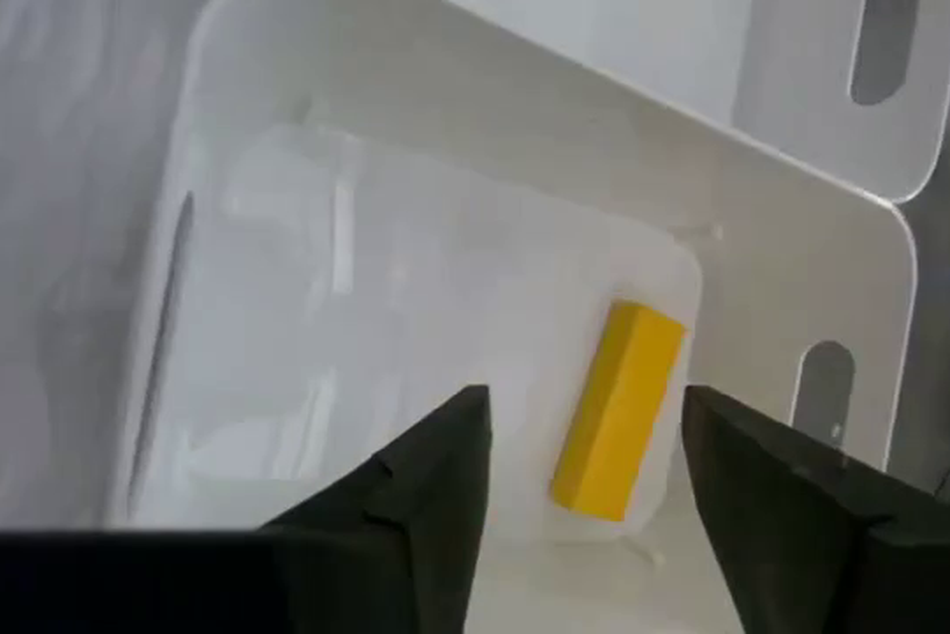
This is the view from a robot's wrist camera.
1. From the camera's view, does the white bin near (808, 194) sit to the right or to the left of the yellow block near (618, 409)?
Right.
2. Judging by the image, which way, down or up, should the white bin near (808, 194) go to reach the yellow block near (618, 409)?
Down.
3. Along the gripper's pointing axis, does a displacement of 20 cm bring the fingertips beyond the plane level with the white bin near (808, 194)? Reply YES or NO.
YES.
